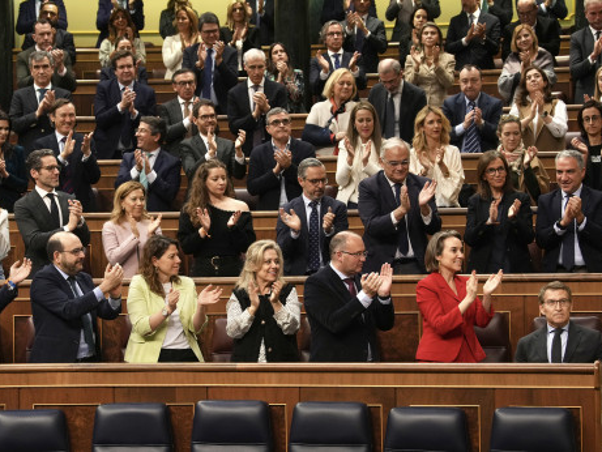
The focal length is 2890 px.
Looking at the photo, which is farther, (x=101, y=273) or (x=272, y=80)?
(x=272, y=80)

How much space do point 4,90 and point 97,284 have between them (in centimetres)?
686

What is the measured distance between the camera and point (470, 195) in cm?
1469

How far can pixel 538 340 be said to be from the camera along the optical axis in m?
11.7

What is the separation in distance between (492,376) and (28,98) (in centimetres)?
662

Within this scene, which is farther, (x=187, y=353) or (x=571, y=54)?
(x=571, y=54)

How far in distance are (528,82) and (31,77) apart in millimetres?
3548

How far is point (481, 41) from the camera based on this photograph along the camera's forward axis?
1891cm

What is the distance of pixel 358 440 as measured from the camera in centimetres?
1086

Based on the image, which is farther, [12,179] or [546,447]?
[12,179]

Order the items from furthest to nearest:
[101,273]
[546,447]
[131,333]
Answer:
[101,273]
[131,333]
[546,447]

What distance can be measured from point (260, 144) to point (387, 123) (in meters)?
0.83

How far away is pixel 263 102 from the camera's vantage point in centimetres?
1623

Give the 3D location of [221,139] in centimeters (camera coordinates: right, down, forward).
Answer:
(-43, -47, 1568)

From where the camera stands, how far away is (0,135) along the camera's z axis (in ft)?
50.8

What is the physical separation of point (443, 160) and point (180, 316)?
2.97 metres

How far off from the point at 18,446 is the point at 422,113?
4.24 meters

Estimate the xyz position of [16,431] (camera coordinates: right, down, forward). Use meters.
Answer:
(-1.10, 0.80, 11.16)

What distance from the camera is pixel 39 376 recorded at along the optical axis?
37.7 ft

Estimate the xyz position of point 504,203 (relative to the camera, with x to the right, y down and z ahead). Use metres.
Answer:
(0.95, -0.11, 13.47)

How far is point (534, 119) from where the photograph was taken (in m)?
15.9

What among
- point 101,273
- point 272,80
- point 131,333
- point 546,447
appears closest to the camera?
point 546,447

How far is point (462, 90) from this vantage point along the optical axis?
1641cm
